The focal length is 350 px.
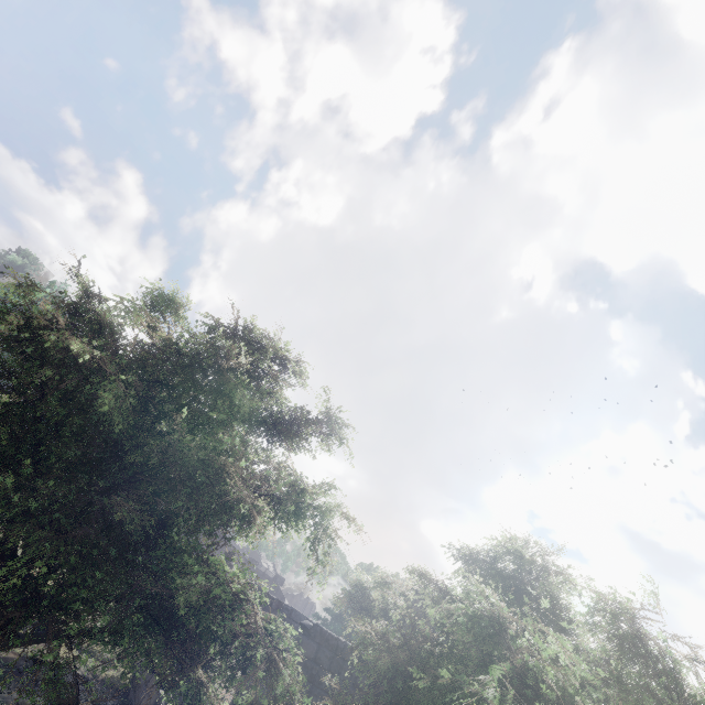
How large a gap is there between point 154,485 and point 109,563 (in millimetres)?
1008

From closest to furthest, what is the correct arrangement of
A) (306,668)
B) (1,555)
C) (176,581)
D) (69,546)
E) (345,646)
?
(176,581) < (69,546) < (1,555) < (306,668) < (345,646)

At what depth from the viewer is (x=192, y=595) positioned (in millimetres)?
3643

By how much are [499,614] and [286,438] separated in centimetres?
585

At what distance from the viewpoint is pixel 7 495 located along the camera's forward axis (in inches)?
195

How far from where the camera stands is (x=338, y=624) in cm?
4284

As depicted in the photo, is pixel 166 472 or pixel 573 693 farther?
pixel 166 472

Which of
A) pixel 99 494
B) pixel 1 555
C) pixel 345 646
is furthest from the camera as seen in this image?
pixel 345 646

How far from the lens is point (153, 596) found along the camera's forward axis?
4703mm

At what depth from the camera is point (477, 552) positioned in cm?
826

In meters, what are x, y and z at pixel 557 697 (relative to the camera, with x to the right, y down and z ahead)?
(1.61, 2.71, 2.77)

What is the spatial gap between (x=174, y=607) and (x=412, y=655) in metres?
4.30

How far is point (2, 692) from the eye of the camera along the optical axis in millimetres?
8289

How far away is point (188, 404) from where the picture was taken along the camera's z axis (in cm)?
716

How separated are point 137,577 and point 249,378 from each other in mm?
3662

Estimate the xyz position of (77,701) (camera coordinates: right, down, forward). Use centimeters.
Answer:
(-351, 445, 450)

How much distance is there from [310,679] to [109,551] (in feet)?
27.4

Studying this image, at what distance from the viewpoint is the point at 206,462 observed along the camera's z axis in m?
5.21

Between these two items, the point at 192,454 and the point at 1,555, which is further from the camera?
the point at 1,555

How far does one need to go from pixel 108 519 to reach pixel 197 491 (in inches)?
61.5

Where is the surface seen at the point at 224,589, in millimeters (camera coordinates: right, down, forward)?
(-1462, 2704, 4016)

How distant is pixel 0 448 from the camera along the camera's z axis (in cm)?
555

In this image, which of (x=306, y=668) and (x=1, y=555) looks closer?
(x=1, y=555)
